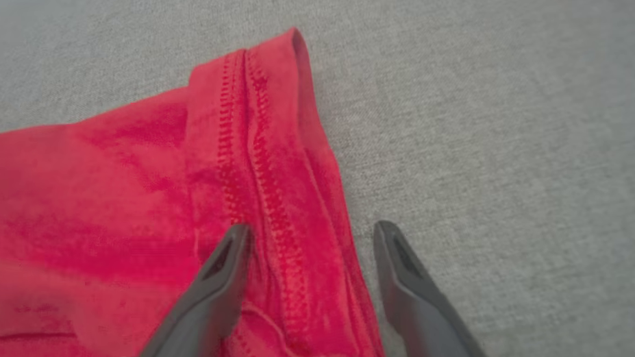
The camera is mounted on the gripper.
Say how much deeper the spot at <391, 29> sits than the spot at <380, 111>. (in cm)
Roughly 2.0 centimetres.
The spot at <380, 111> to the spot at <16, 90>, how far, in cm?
Roughly 19.1 centimetres.
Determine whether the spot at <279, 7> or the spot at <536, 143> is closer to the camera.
The spot at <536, 143>.
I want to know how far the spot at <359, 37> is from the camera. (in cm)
Roughly 13.5 centimetres.
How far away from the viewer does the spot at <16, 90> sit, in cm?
Roughly 17.4 centimetres.
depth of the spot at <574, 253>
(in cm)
Roughly 8.1 centimetres.
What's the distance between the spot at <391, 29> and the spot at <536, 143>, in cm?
Roughly 6.9 centimetres.
